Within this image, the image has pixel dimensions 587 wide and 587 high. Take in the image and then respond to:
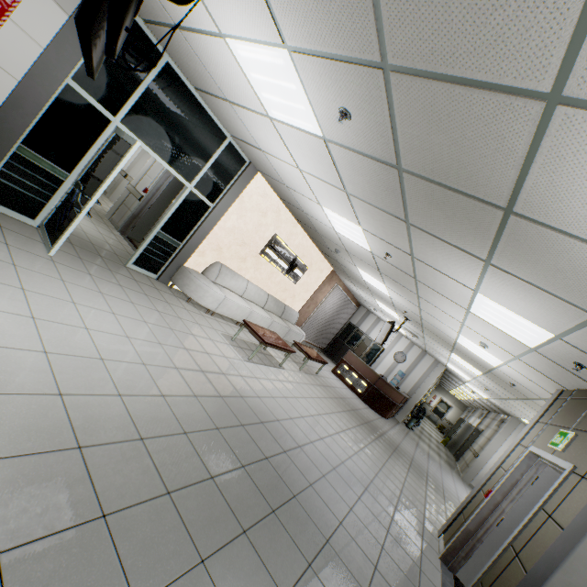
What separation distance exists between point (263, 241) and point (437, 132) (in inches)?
244

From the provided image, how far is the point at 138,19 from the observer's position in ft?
13.1

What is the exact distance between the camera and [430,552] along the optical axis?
4.33m

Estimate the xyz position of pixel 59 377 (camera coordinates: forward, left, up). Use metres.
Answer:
(2.39, 1.91, -0.68)

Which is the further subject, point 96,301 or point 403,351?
point 403,351

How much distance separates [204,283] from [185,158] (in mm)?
2535

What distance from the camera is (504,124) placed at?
1.71m

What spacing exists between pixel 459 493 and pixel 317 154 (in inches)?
426

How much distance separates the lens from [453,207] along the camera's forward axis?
2744 millimetres

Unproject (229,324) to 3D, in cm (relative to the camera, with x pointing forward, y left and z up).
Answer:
(751, 163, -79)

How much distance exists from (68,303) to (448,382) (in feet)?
67.9

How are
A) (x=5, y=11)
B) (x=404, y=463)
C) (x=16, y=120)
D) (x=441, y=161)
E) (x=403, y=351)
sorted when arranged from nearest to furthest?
1. (x=441, y=161)
2. (x=5, y=11)
3. (x=16, y=120)
4. (x=404, y=463)
5. (x=403, y=351)

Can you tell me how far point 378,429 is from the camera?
901 cm

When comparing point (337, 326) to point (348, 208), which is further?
point (337, 326)

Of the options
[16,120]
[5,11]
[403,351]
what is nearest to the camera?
[5,11]

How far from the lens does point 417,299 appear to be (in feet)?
21.6

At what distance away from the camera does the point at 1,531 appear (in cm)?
139

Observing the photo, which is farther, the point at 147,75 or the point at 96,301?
the point at 147,75

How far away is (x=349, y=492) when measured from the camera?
4.18 m

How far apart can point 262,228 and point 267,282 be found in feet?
6.58

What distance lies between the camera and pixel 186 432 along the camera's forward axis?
9.48ft

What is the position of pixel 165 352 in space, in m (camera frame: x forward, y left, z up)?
(3.95, 1.72, -0.80)

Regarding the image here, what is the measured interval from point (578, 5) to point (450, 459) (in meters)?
17.7
